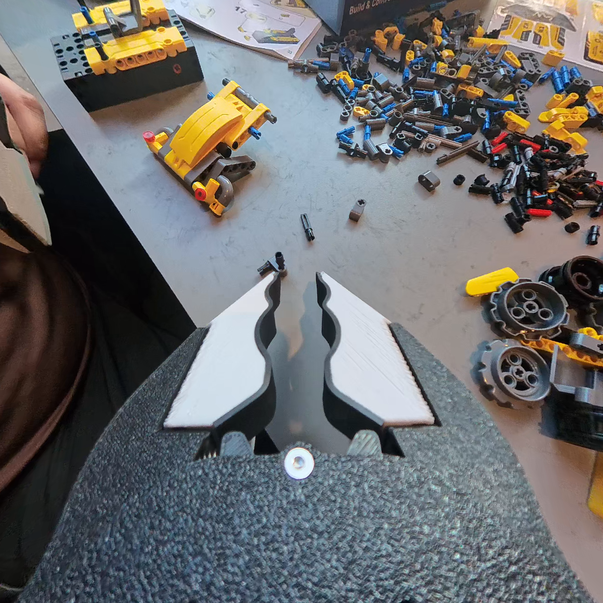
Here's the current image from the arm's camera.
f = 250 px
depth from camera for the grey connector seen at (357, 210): About 18.3 cm
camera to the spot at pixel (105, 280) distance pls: About 32.1 cm
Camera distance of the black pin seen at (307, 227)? About 18.1 cm
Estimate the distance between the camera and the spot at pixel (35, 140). About 20.1 cm
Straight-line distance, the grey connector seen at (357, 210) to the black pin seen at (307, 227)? About 3.8 cm
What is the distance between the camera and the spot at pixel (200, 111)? About 17.7 cm
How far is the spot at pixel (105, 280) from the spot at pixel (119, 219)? About 8.1 cm
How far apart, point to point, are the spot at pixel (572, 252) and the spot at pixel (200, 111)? About 28.5 cm
